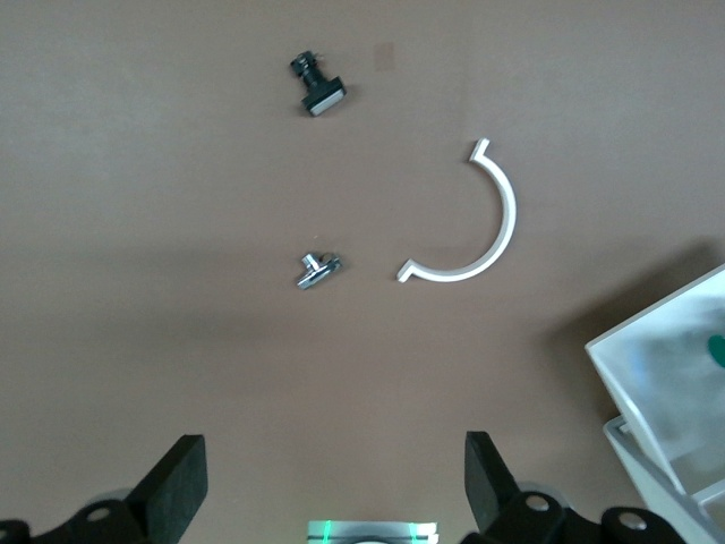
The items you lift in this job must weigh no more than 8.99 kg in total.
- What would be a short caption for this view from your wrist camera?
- Hardware pieces on a brown surface
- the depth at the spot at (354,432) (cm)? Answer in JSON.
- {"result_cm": 61.5}
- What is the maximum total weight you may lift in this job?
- 8.99 kg
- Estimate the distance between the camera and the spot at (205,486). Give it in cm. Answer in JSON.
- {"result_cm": 15.1}
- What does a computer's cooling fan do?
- It moves air to carry heat away from the components.
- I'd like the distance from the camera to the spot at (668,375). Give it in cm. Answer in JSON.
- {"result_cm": 53.2}
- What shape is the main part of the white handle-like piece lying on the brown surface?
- Arc
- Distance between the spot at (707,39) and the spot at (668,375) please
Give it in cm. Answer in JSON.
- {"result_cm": 39.4}
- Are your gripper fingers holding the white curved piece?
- No, they aren't
